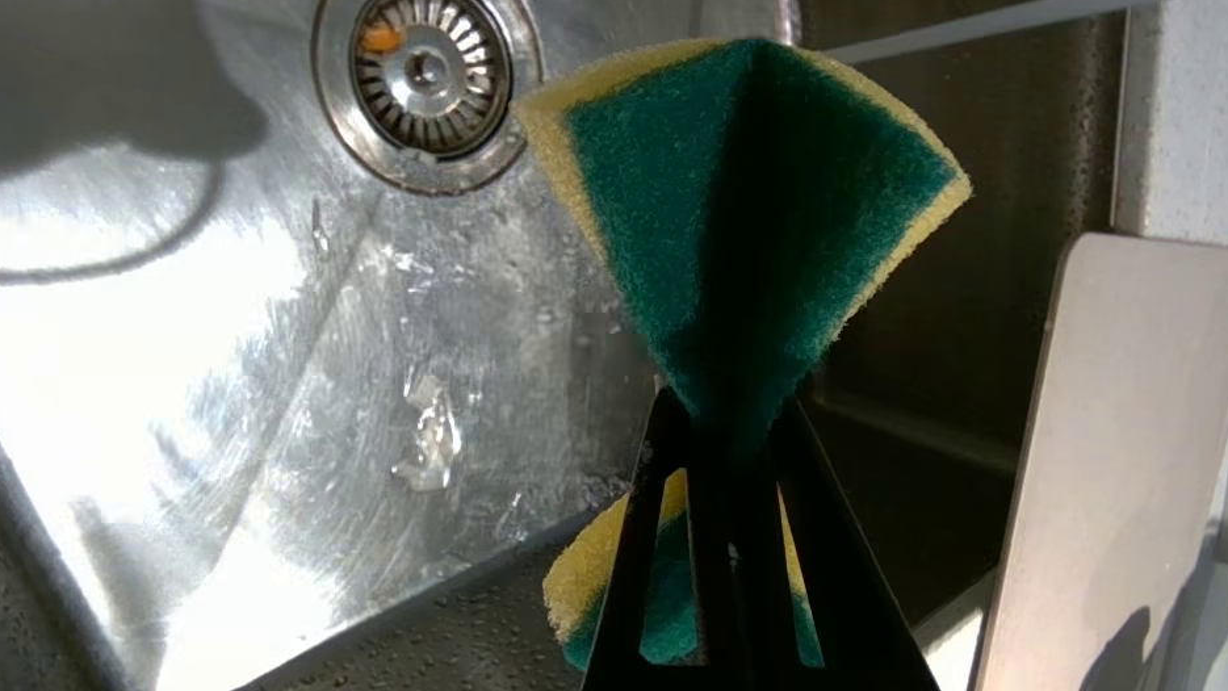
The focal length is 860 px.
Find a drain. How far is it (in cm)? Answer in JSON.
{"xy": [428, 58], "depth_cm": 41.2}
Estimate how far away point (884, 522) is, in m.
0.498
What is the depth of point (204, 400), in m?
0.383
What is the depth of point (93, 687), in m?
0.372
